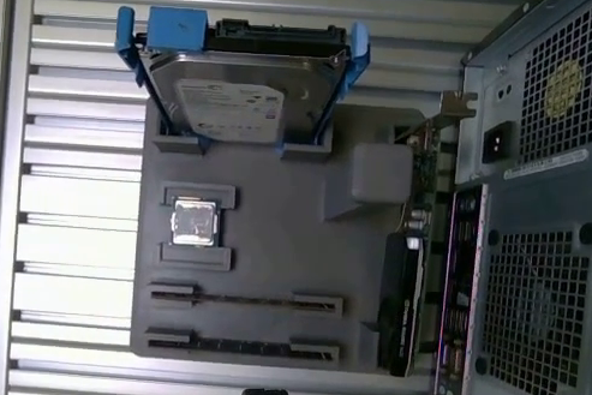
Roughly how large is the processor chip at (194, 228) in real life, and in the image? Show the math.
True size ~ 3.4 cm
Opposite edges: (194, 199), (194, 245)
Size in the image = 245 - 199 = 46 px
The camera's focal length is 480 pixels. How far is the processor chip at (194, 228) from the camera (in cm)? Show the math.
Distance = focal length * true size / size in the image = 480 * 3.4 / 46 = 35.5 cm
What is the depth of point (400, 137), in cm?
31.5
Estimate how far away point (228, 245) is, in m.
0.366
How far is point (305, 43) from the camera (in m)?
0.218
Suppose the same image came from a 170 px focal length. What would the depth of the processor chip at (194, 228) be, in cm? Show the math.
Distance = focal length * true size / size in the image = 170 * 3.4 / 46 = 12.6 cm
